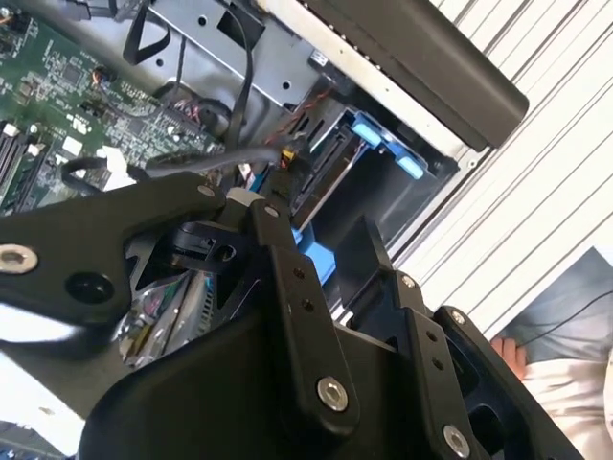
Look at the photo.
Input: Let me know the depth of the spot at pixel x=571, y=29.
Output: approximately 336 mm
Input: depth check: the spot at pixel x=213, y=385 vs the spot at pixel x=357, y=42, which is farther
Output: the spot at pixel x=357, y=42
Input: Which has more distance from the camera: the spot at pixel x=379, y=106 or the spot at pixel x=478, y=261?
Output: the spot at pixel x=478, y=261
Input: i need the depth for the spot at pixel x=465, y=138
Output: approximately 193 mm
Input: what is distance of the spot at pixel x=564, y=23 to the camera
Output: approximately 333 mm
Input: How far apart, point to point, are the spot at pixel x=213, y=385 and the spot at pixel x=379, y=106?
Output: approximately 172 mm
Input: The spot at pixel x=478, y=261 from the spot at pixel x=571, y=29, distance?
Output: approximately 239 mm
